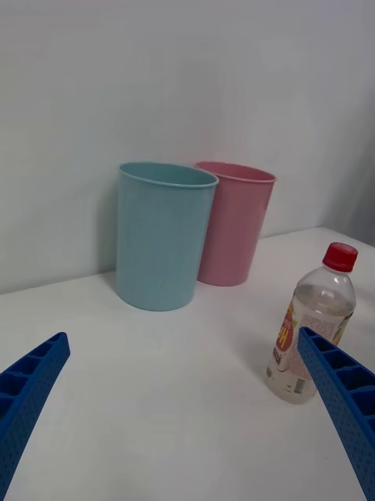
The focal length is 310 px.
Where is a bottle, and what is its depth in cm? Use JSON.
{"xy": [326, 300], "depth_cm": 30.2}
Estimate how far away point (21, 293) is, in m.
0.48
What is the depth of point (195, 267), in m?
0.50
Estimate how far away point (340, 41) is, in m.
0.75
